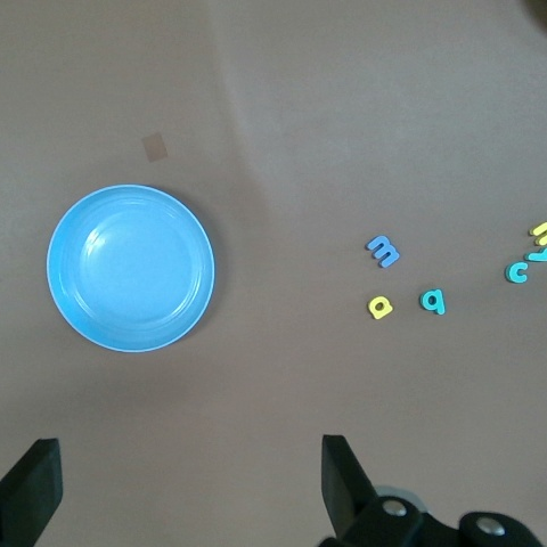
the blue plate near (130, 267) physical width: 19.7 centimetres
